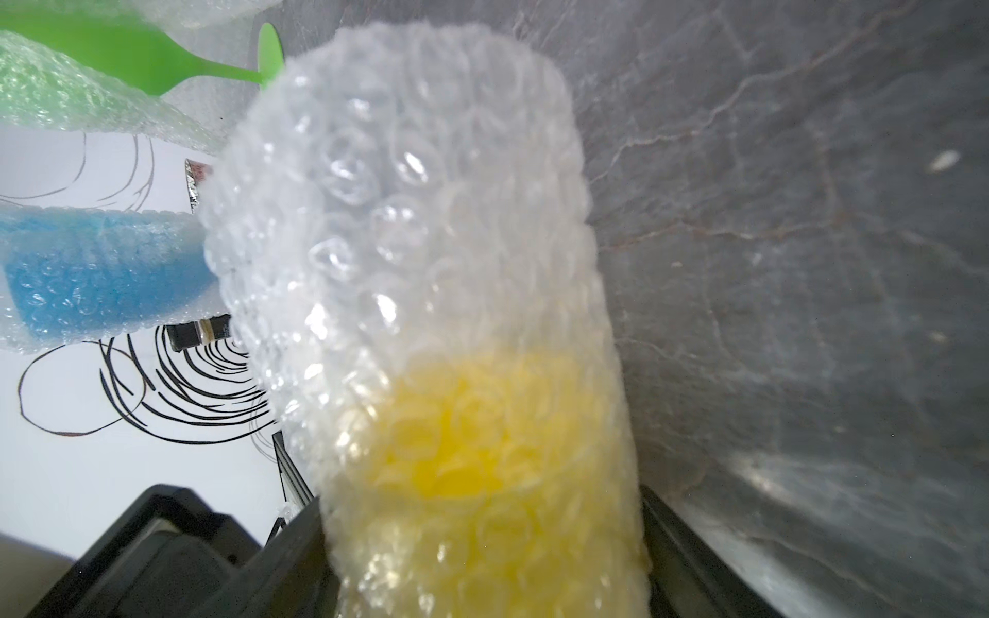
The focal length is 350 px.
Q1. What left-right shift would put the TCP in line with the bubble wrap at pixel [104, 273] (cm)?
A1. left: 25.4

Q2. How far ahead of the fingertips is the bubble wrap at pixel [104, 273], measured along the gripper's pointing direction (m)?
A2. 0.149

